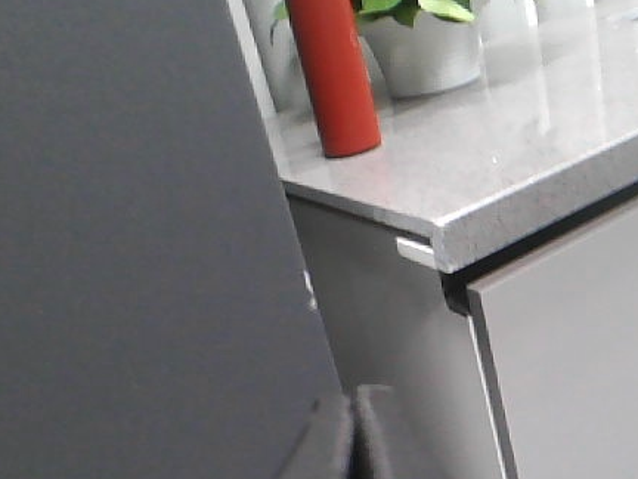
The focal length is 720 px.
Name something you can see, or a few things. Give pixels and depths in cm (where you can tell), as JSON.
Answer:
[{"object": "countertop", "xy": [587, 108]}, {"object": "red bottle", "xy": [324, 34], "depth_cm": 81.1}]

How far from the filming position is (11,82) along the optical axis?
0.35 m

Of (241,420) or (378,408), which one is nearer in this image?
(378,408)

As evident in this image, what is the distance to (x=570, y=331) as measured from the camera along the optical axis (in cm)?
68.1

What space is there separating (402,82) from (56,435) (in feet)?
2.74

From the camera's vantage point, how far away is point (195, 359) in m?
0.44

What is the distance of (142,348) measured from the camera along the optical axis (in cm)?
42.1

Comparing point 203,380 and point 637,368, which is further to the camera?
point 637,368

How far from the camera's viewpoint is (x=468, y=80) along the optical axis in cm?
110.7

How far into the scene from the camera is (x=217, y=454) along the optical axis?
1.491ft

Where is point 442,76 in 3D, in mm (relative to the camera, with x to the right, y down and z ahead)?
(187, -247, 1089)

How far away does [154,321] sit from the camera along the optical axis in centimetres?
42.2

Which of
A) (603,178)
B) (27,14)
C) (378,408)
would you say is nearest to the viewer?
(378,408)

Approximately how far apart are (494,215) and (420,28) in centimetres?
52.5

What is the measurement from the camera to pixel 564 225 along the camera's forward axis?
657 mm

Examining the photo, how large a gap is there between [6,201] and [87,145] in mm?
48

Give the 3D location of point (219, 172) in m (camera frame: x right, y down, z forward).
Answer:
(-0.058, -0.039, 0.426)

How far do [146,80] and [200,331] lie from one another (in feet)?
0.49
